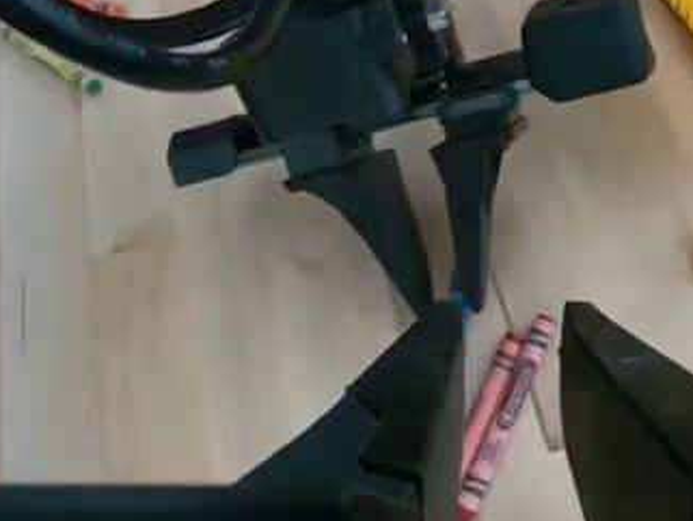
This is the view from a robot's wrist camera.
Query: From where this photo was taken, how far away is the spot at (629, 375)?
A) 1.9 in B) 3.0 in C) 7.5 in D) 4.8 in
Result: B
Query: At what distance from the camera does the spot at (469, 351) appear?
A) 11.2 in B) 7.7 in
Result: A
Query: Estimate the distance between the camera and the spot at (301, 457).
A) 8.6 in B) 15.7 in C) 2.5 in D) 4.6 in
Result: C
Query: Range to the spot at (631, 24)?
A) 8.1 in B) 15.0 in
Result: A
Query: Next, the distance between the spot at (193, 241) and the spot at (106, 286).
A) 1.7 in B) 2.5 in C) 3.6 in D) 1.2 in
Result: A
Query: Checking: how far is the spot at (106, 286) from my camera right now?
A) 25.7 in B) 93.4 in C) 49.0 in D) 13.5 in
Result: D
